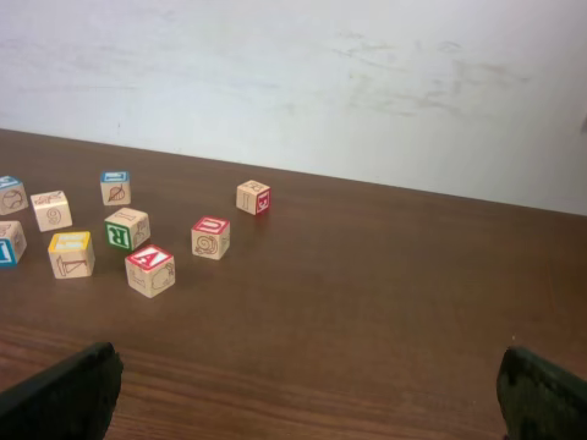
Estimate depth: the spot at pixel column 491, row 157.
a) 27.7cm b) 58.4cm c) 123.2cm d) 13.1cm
b) 58.4cm
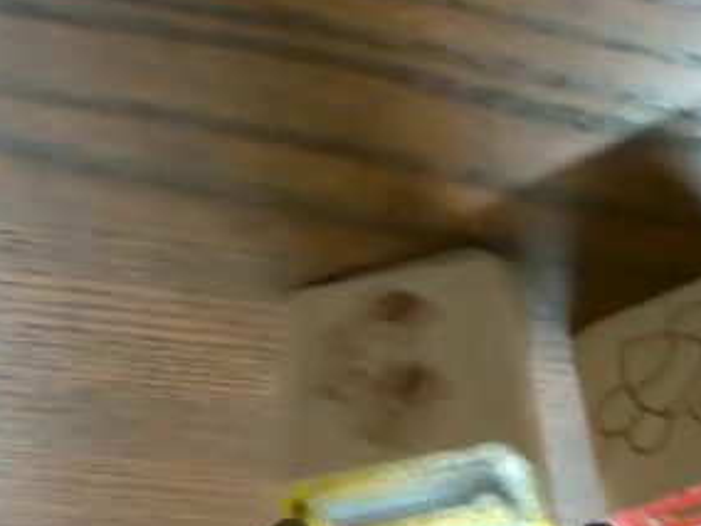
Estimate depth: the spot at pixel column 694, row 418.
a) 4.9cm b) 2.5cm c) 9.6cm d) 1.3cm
c) 9.6cm
